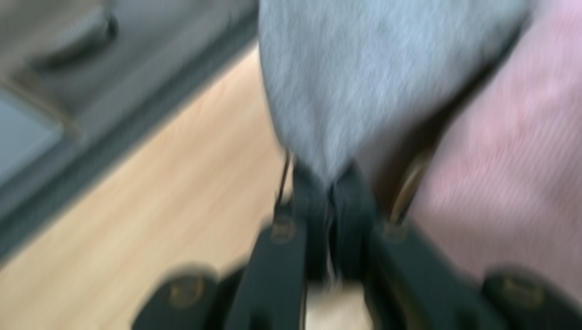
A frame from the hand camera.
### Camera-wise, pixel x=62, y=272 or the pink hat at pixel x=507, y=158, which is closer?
The pink hat at pixel x=507, y=158 is in front.

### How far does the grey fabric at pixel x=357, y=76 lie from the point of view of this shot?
Depth: 9.3 centimeters.

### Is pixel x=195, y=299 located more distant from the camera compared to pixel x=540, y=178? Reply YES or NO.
NO

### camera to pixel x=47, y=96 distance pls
125.3 centimeters.

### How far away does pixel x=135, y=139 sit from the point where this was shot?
Approximately 115.3 centimeters.

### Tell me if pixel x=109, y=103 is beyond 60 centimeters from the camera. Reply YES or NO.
YES

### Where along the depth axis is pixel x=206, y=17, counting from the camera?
Somewhere near 141.4 centimeters.

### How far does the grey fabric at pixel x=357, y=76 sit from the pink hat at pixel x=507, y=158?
Close to 5.8 centimeters.

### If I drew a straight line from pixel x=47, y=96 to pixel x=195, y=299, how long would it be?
Looks like 160.5 centimeters.

